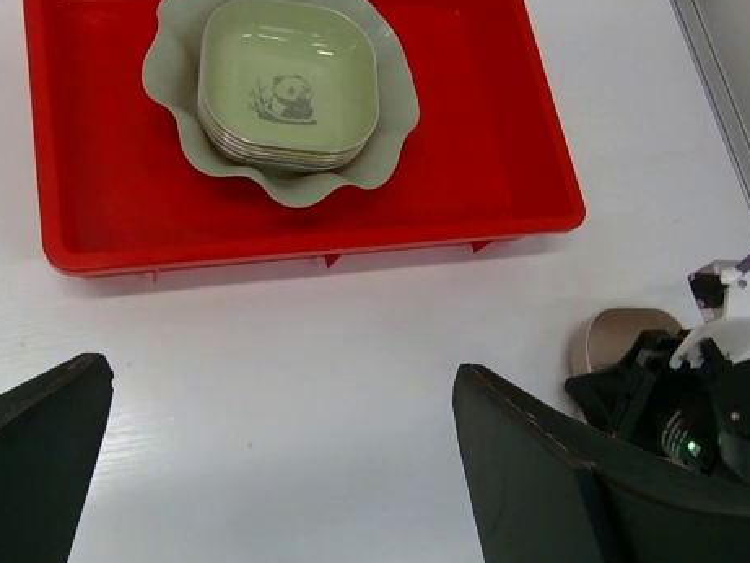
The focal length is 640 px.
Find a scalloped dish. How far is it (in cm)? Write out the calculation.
Location: (191, 2)
Edge pixels: (158, 30), (410, 130)
Size in pixels = sqrt((410 - 158)**2 + (130 - 30)**2) = 271 px
True size ~ 21.7 cm
Distance = focal length * true size / size in pixels = 640 * 21.7 / 271 = 51.2 cm
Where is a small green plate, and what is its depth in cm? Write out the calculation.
Location: (288, 70)
Edge pixels: (200, 68), (375, 81)
Size in pixels = sqrt((375 - 200)**2 + (81 - 68)**2) = 175 px
True size ~ 14.6 cm
Distance = focal length * true size / size in pixels = 640 * 14.6 / 175 = 53.4 cm
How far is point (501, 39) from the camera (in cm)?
61.0
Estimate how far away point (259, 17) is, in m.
0.540
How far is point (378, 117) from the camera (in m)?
0.519
